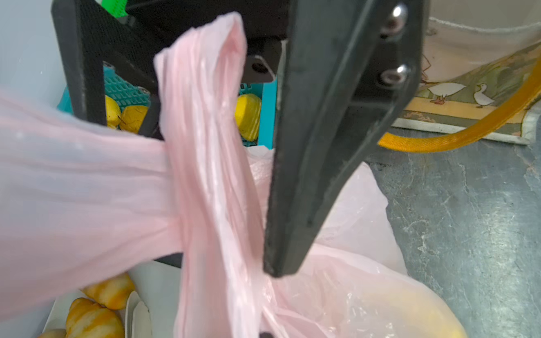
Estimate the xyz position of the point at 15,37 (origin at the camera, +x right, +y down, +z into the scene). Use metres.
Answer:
(-0.373, -0.178, 0.390)

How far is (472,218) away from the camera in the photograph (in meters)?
0.332

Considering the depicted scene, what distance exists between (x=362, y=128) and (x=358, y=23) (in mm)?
37

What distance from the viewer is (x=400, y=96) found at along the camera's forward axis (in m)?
0.090

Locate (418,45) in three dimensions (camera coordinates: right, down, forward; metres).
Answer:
(0.039, -0.030, 0.080)

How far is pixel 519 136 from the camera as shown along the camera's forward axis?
35.2cm

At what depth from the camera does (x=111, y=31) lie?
0.359 ft

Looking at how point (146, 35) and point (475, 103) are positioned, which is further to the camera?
point (475, 103)

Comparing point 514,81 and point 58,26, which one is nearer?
point 58,26

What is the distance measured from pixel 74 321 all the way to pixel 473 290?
0.495 m

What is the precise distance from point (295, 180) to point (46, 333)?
0.490m

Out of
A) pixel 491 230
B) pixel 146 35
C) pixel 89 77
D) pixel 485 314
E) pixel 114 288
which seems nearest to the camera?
pixel 89 77

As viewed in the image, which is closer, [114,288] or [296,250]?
[296,250]

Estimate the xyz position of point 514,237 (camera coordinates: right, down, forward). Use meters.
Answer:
(0.264, 0.072, 0.316)

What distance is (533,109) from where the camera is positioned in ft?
1.149

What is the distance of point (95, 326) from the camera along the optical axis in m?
0.333

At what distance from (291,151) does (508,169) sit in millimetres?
392

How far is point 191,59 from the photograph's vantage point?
0.259ft

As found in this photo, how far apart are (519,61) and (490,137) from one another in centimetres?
8.4

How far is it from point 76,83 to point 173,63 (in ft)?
0.162

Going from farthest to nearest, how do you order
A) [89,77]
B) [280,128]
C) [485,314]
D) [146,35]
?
1. [485,314]
2. [146,35]
3. [89,77]
4. [280,128]

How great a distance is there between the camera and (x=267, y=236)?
6.9 cm

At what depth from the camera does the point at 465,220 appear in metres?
0.333
